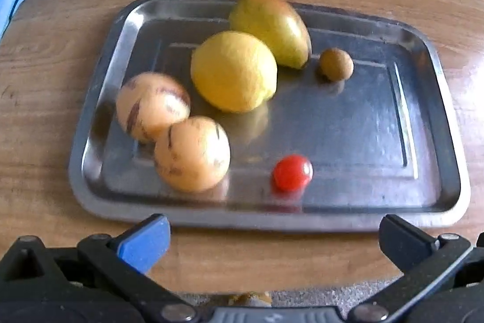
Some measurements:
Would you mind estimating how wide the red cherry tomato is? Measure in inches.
1.0 in
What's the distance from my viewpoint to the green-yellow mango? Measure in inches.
9.3 in
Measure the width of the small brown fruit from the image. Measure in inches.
1.2 in
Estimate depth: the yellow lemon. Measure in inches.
8.3 in
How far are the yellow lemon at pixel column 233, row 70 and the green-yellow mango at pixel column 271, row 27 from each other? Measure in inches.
2.0 in
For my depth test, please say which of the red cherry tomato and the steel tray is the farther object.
The steel tray
